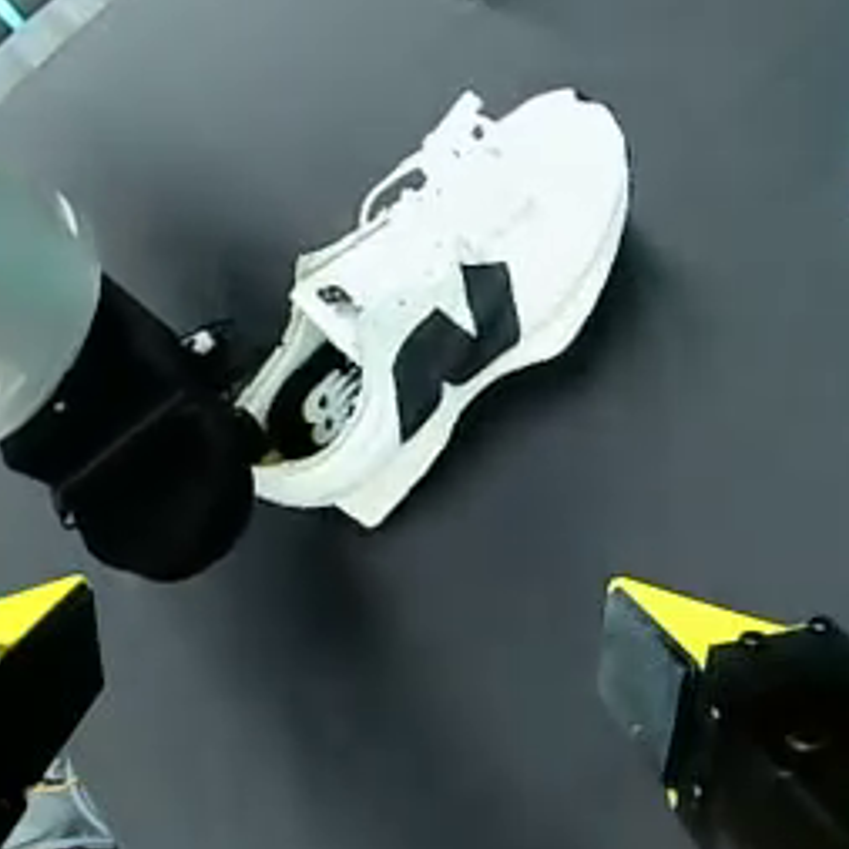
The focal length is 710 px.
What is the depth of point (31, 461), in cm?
24.1
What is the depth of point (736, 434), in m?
0.369
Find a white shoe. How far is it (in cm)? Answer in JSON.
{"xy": [454, 293], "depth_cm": 35.7}
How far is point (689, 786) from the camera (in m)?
0.074
